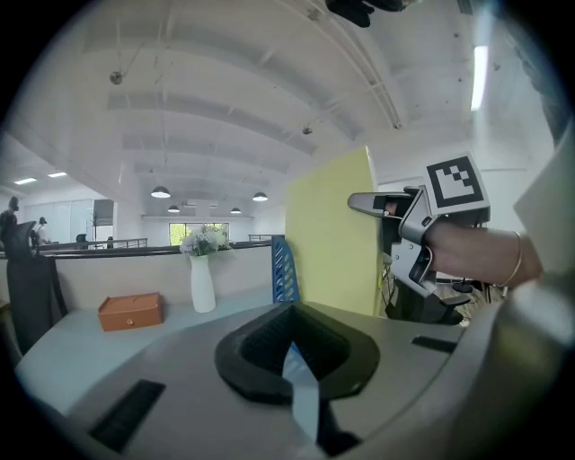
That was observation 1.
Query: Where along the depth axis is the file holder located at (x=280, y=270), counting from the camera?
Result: 0.34 metres
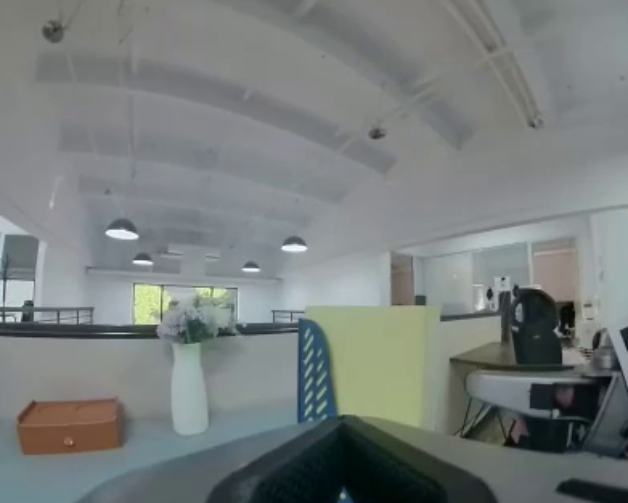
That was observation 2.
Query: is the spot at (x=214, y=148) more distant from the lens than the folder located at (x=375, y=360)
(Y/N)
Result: Y
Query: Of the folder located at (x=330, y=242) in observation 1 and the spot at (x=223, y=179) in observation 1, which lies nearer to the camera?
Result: the folder located at (x=330, y=242) in observation 1
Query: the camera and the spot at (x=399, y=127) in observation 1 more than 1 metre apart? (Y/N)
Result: Y
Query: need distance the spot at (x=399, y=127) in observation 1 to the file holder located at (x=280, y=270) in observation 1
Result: 3.93 metres
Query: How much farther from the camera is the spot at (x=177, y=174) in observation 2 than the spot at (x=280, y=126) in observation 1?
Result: 1.46 metres
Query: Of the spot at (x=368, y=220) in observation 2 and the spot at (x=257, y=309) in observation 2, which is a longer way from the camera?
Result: the spot at (x=257, y=309) in observation 2
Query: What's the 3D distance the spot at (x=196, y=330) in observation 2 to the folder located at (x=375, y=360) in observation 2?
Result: 0.44 metres
